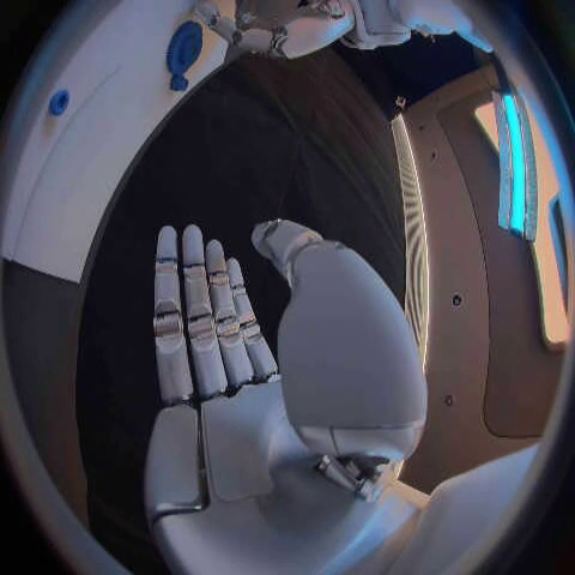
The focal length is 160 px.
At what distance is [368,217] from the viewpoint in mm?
975

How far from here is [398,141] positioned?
4.787 ft

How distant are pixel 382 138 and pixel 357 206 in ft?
3.741

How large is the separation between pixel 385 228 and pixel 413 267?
0.528 meters

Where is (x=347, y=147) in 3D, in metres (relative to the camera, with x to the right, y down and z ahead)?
(0.437, -0.746, 0.893)

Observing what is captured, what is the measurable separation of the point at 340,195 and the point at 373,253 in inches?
15.78

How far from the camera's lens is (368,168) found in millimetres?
1025

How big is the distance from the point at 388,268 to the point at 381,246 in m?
0.173

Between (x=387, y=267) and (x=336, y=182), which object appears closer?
(x=336, y=182)

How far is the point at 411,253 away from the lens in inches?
50.90

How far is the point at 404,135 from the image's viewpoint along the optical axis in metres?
1.398

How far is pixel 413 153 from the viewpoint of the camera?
1.316 m

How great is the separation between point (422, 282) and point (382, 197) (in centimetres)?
74.3

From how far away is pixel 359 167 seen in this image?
0.957 meters

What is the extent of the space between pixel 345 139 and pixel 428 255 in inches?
45.64

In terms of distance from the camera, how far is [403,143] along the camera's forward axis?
1.414 m

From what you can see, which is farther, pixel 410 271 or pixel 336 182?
pixel 410 271

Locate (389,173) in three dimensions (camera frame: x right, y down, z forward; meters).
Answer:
(1.073, -0.910, 1.273)

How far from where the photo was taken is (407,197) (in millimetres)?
1364

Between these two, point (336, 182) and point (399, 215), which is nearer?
point (336, 182)

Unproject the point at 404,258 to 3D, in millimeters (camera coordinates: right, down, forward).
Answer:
(1198, -221, 1335)
